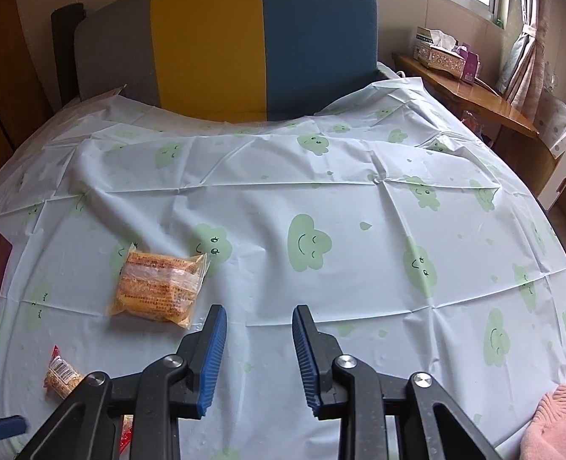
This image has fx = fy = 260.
the spot at x=187, y=328 observed depth (centimeters): 18.6
the spot at x=341, y=225 rearward offset from the spot at x=324, y=298 (centimeters): 5.1
dist the spot at x=341, y=225 to the spot at x=122, y=78 (centimeters): 90.9
foreground pick, the spot at x=122, y=78 vs the spot at x=340, y=175: spot at x=340, y=175
